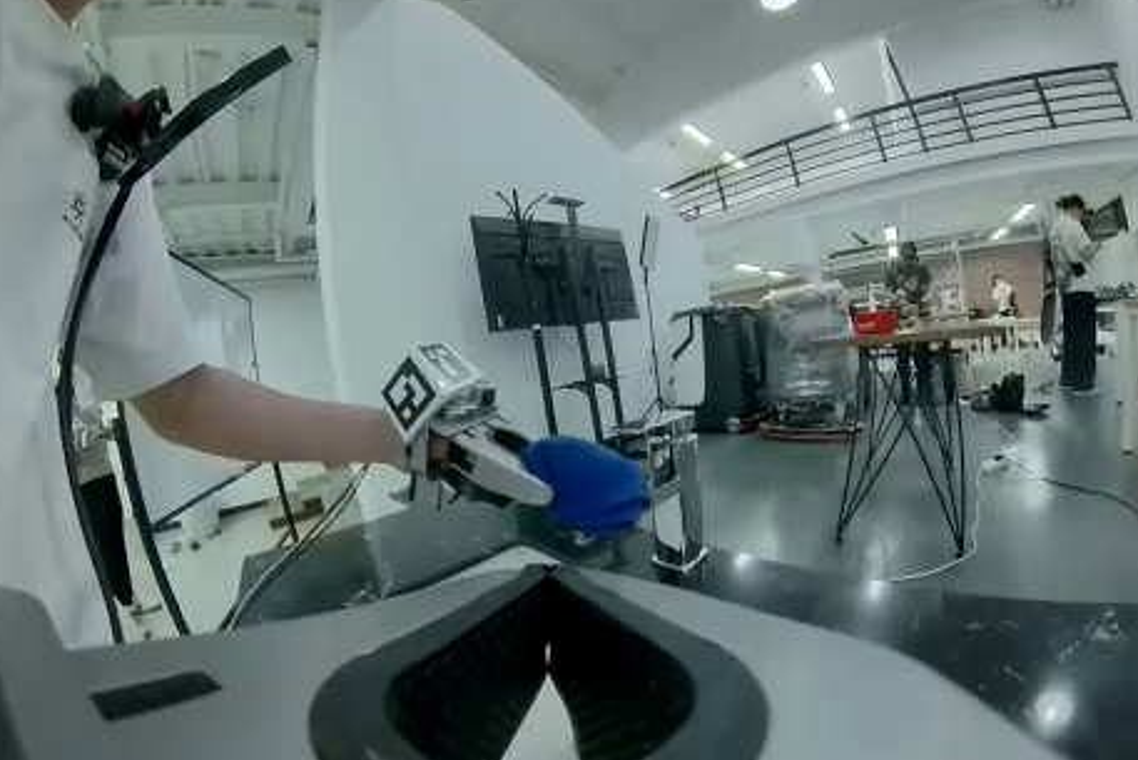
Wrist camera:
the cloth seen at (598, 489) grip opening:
7.3 cm
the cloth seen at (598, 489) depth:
29.3 cm
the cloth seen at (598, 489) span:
11.4 cm
